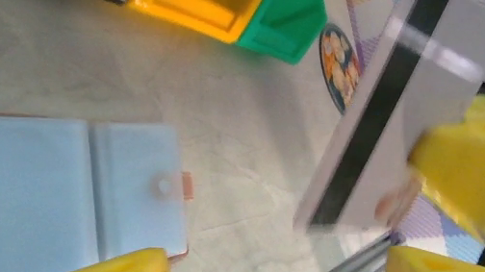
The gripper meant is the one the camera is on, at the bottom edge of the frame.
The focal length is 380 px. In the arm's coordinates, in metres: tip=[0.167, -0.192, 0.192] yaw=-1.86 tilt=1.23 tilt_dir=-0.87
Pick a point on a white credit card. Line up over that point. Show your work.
White credit card: at (406, 98)
Spot straight below the gripper: left of the picture
Error right in the picture ≈ 0.024 m
Error up in the picture ≈ 0.049 m
Picture right, in the arm's axes = (cos(yaw), sin(yaw)) = (cos(-1.86), sin(-1.86)) = (-0.285, -0.958)
Picture up, in the arm's axes = (-sin(yaw), cos(yaw)) = (0.958, -0.285)
Move = error right × picture right + error up × picture up = 0.024 × (-0.285, -0.958) + 0.049 × (0.958, -0.285) = (0.040, -0.037) m
New position = tip + move = (0.167, -0.192) + (0.040, -0.037) = (0.207, -0.229) m
Length of the move = √(0.040² + (-0.037)²) = 0.054 m
Lined up to begin with (within 0.02 m)? 0.054 ≥ 0.02, so no
